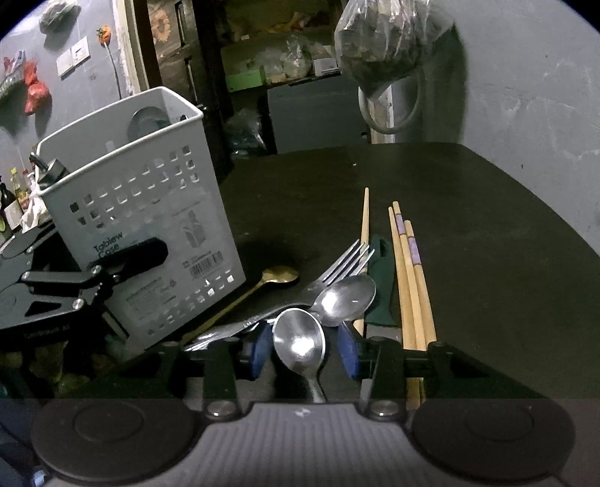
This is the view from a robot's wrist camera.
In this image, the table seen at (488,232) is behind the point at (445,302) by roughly 0.055 meters.
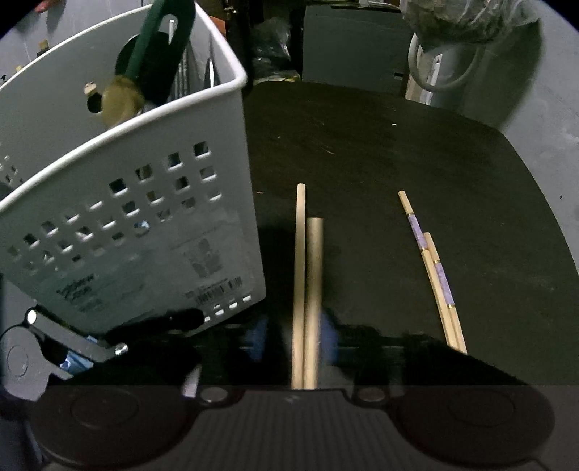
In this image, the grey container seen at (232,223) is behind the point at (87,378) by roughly 0.059 meters.
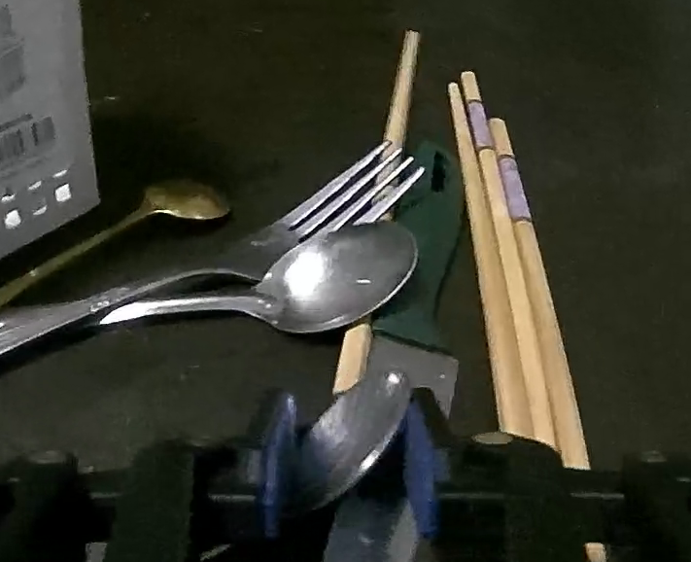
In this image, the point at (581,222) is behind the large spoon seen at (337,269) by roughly 0.053 meters.
